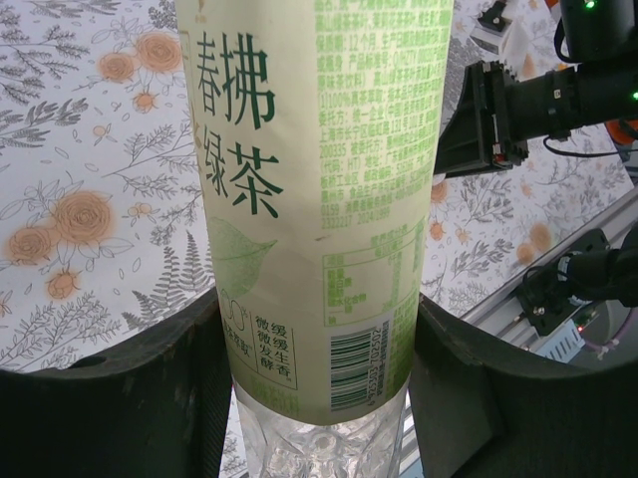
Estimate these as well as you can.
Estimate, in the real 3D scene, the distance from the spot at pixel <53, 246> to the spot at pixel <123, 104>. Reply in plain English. The distance is about 5.4 inches.
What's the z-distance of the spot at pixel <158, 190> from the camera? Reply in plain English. 13.6 inches.
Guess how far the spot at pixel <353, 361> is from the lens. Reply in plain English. Somewhere near 3.6 inches.
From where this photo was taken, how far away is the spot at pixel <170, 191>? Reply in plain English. Roughly 13.8 inches from the viewpoint.
